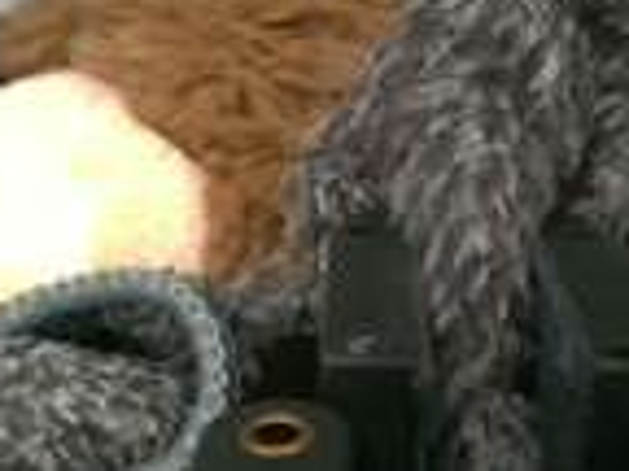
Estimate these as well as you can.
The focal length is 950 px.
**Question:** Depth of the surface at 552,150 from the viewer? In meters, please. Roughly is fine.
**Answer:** Close to 0.09 m.

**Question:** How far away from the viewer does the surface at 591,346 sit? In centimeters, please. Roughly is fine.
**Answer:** It's 7 cm away.

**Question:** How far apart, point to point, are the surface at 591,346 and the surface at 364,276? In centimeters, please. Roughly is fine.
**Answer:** It comes to 2 cm.

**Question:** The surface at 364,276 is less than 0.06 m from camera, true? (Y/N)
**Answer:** N

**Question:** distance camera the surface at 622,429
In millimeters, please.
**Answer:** Somewhere near 70 mm.

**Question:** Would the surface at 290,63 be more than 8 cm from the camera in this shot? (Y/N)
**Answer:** Y

